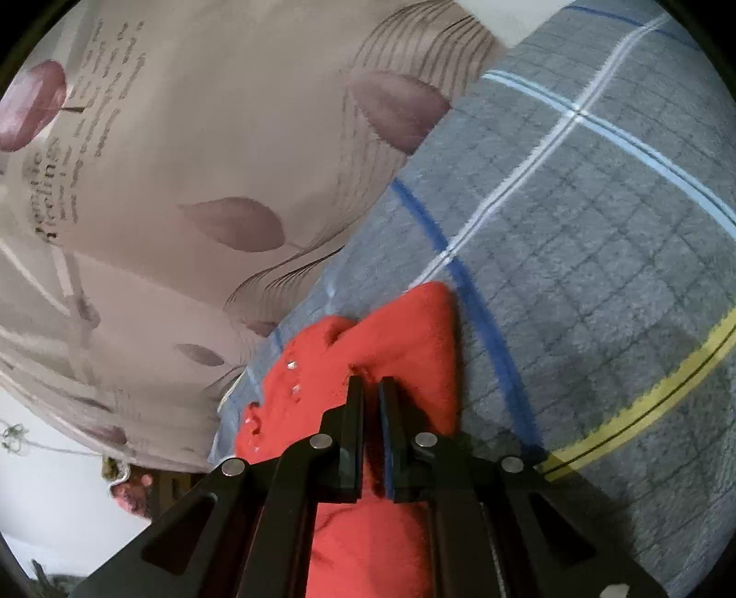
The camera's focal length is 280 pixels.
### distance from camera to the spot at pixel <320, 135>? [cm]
17.0 cm

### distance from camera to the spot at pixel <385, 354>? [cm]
12.4 cm

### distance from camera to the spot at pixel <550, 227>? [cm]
9.1 cm

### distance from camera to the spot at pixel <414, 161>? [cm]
17.2 cm

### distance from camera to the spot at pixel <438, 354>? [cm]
11.0 cm

